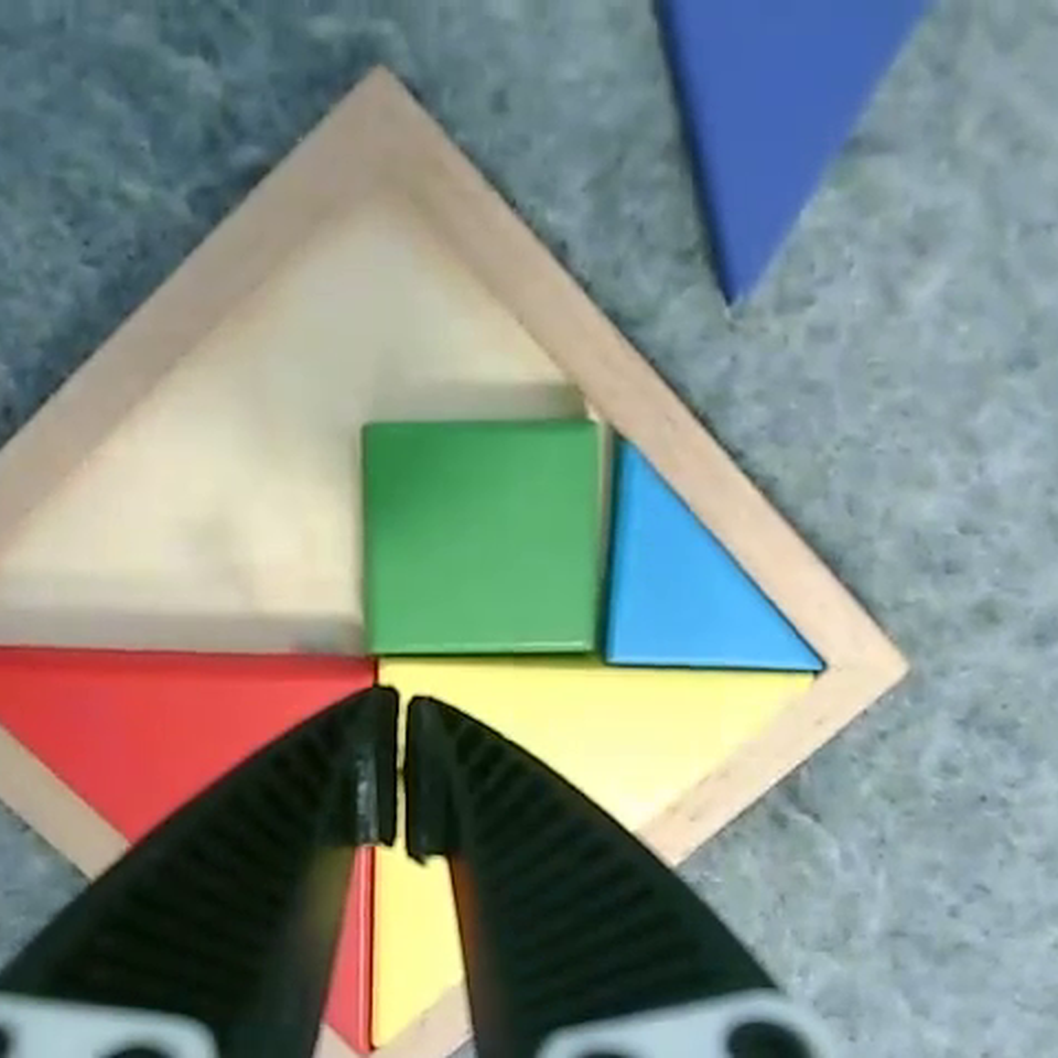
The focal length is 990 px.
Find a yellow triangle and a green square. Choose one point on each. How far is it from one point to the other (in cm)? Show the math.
Yellow triangle: at (631, 737), depth ≈ 15.7 cm
Green square: at (479, 508), depth ≈ 15.0 cm
Offset across the image ≈ 4.3 cm
Depth offset = 15.7 − 15.0 = 0.7 cm
Total distance = √(offset across the image² + depth offset²) = √(4.3² + 0.7²) = 4.4 cm
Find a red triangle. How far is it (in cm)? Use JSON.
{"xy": [137, 728], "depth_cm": 15.6}
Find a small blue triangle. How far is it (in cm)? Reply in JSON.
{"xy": [779, 78], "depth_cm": 14.0}
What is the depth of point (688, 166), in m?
0.15
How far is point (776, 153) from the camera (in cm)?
14.2
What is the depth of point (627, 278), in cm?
15.4
